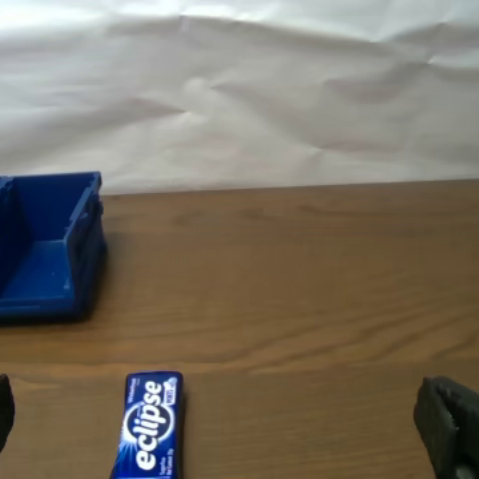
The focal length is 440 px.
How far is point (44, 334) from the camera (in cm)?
36.9
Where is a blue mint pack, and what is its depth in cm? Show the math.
Location: (155, 407)
Opposite edges: (123, 424), (182, 426)
Size in the image = √((182 − 123)² + (426 − 424)²) = 59 px
Real size ≈ 3.5 cm
Distance = focal length × real size ÷ size in the image = 440 × 3.5 ÷ 59 = 26.1 cm
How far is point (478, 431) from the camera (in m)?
0.08
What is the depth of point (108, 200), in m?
0.61
